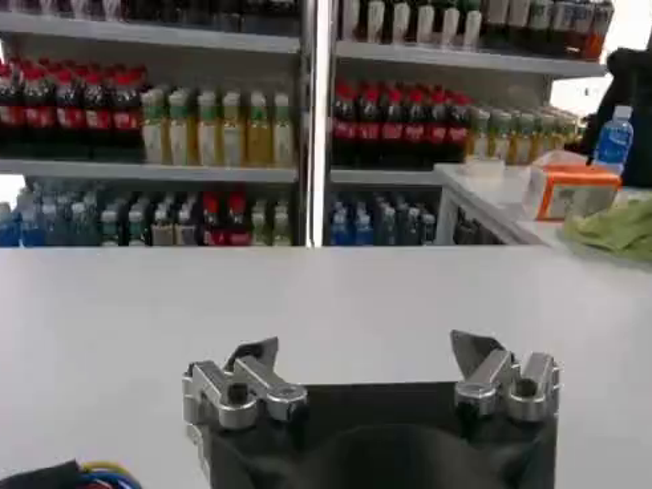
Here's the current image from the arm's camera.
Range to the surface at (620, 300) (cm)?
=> Maybe 51.5 cm.
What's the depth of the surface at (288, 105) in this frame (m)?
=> Around 1.280 m.
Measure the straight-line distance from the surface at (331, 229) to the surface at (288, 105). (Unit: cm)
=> Looks like 38.9 cm.
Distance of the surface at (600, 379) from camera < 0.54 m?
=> yes
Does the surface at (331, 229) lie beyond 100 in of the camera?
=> no
